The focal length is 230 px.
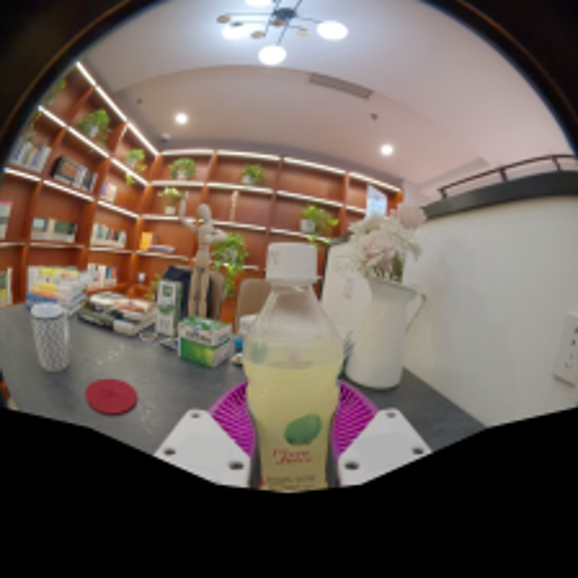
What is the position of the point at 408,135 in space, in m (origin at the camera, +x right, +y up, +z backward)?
(1.102, 1.415, -1.498)

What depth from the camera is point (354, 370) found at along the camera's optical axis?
41.1 centimetres

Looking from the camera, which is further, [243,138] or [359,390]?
[243,138]

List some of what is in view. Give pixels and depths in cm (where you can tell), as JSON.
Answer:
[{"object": "glass tumbler", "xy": [50, 336]}, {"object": "clear plastic bottle", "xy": [292, 375]}, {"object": "grey desk", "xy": [156, 414], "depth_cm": 21.5}, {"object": "red coaster", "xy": [112, 398]}, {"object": "white pitcher", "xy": [383, 331], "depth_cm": 39.1}]

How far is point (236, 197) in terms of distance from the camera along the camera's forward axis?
240.6cm

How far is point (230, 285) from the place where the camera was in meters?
2.30

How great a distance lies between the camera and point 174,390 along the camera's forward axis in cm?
28.3

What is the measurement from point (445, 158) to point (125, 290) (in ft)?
13.17

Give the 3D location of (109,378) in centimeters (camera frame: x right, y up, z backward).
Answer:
(-28.3, -14.1, -24.1)

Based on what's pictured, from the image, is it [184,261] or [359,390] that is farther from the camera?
[184,261]

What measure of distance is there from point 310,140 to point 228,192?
1.13 m

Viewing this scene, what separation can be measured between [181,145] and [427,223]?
291.9cm

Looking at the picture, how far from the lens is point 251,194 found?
2474 millimetres

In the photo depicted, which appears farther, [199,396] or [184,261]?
[184,261]

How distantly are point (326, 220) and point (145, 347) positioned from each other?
2.28 metres

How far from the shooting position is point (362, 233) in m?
0.48

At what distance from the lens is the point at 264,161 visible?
2.44 meters

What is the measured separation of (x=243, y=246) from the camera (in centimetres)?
226.5
